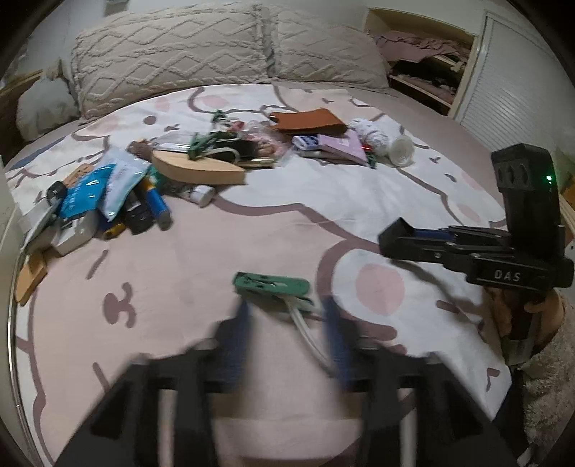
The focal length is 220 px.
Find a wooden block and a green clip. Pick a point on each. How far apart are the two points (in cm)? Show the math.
Wooden block: pixel (206, 171), depth ~ 18.0 cm
Green clip: pixel (244, 281), depth ~ 13.2 cm
Gap in the image plane ~ 9.9 cm
Depth gap = 18.0 - 13.2 = 4.8 cm
Straight-line distance = sqrt(gap in the image plane**2 + depth gap**2) = sqrt(9.9**2 + 4.8**2) = 11.0 cm
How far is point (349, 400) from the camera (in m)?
0.097
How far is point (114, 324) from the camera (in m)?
0.107
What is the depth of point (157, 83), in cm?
44.4
